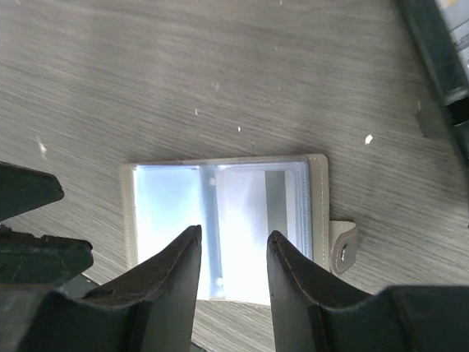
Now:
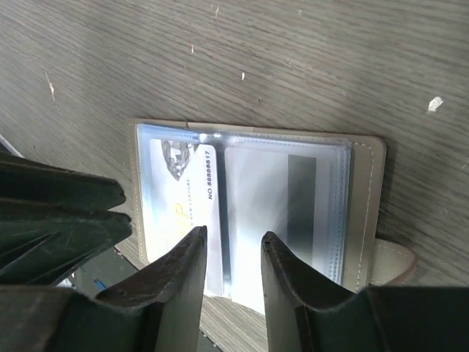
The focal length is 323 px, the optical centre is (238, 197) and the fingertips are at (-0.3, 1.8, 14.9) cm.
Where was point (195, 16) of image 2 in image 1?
[198, 89]
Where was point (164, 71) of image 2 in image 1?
[170, 129]
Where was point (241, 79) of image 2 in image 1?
[237, 131]
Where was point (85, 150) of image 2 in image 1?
[77, 200]
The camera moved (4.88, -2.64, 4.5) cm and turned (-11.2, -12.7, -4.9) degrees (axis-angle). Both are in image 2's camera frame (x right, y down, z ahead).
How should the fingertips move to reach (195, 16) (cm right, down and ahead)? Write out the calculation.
Match in image 1: (198, 89)
Lens distortion: small
With the camera's turn undone = (198, 89) rotated by (11.2, 12.7, 4.9) degrees = (283, 12)
Shift in x = 283 - 195 = 88 px
Pixels from centre = 283 - 238 = 45 px
Depth = (focal length * move right - pixels from centre * move ahead) / shift = (323 * 4.88 - 45 * 4.5) / 88 = (1576.24 - 202.5) / 88 = 1373.74 / 88 = 15.6 cm
Right of the camera = (x - centre x) * depth / focal length = (195 - 238) * 15.6 / 323 = -2.1 cm
Down from the camera = (y - centre y) * depth / focal length = (16 - 197) * 15.6 / 323 = -8.7 cm
From the fingertips = (right, down, depth) - fingertips = (-2.1, -8.7, 15.6) - (-0.3, 1.8, 14.9) = (-1.8, -10.5, 0.7) cm
Between the fingers? no
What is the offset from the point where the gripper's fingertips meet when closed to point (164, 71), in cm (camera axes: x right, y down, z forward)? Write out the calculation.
Match in image 1: (170, 129)
Lens distortion: small
With the camera's turn undone = (170, 129) rotated by (11.2, 12.7, 4.9) degrees = (250, 58)
Shift in x = 250 - 164 = 86 px
Pixels from centre = 250 - 238 = 12 px
Depth = (focal length * move right - pixels from centre * move ahead) / shift = (323 * 4.88 - 12 * 4.5) / 86 = (1576.24 - 54) / 86 = 1522.24 / 86 = 17.7 cm
Right of the camera = (x - centre x) * depth / focal length = (164 - 238) * 17.7 / 323 = -4.1 cm
Down from the camera = (y - centre y) * depth / focal length = (71 - 197) * 17.7 / 323 = -6.9 cm
From the fingertips = (right, down, depth) - fingertips = (-4.1, -6.9, 17.7) - (-0.3, 1.8, 14.9) = (-3.8, -8.7, 2.8) cm
Between the fingers? no
